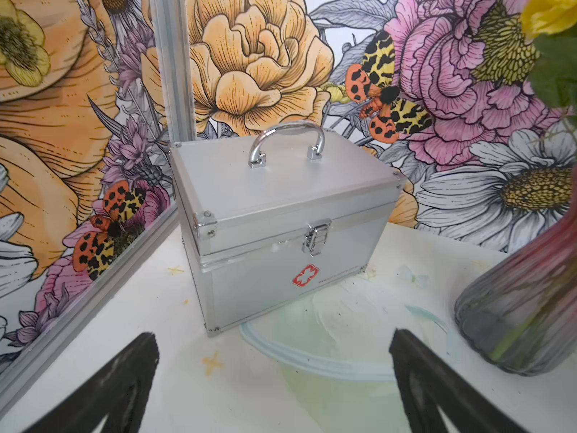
For the fingers to line up with the red emblem, the hand should shift 40 mm right.
The distance from the camera to the red emblem is 301 mm.
Lining my fingers up with the silver case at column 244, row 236 takes a sideways move of 28 mm left.
Along the gripper's pointing direction, the silver case lies ahead of the fingertips by 117 mm.
